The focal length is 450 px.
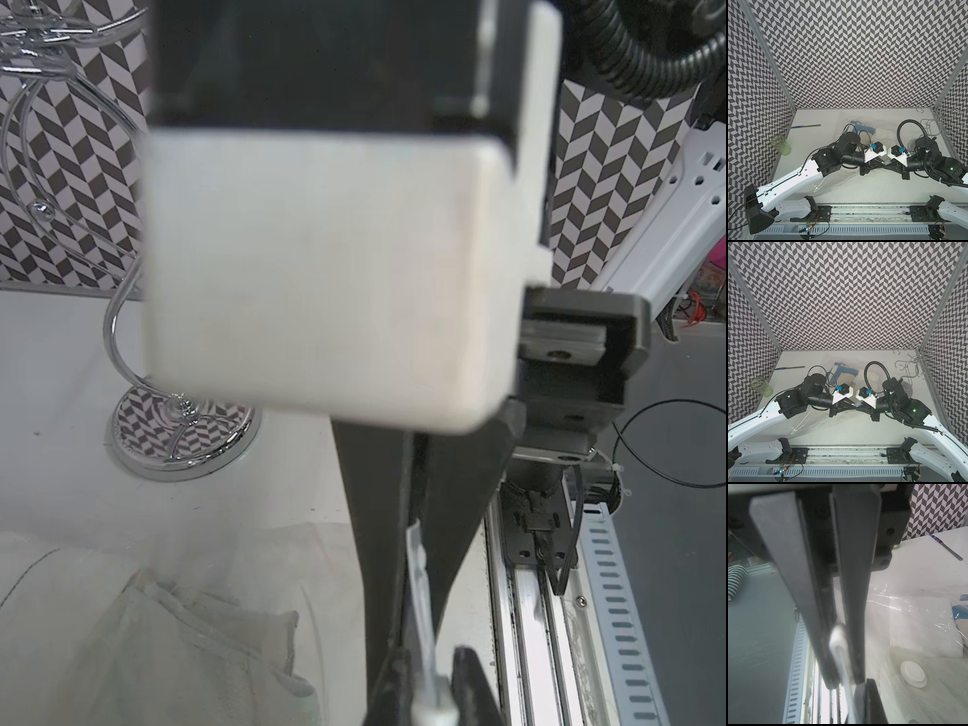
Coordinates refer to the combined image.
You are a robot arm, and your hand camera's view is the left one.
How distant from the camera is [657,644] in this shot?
348mm

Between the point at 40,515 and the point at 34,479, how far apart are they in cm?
4.0

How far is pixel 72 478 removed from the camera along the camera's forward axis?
0.454 metres

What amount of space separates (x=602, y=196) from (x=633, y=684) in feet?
1.609

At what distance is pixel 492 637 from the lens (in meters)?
0.353

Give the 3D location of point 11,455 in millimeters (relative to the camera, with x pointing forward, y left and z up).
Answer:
(473, 349, -88)

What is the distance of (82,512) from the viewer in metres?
0.431

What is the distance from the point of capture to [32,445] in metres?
0.482

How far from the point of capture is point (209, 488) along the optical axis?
44.9 centimetres

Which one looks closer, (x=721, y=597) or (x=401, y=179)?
(x=401, y=179)

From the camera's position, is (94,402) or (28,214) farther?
(28,214)

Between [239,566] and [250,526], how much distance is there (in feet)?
0.120

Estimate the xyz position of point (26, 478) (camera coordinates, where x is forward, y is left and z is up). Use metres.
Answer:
(0.456, 0.324, -0.107)

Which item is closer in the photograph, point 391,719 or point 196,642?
point 391,719

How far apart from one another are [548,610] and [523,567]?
1.45 inches

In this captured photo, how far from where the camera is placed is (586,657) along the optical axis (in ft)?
1.124

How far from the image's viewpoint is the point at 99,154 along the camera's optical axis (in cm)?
58.6

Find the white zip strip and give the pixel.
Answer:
(419,585)
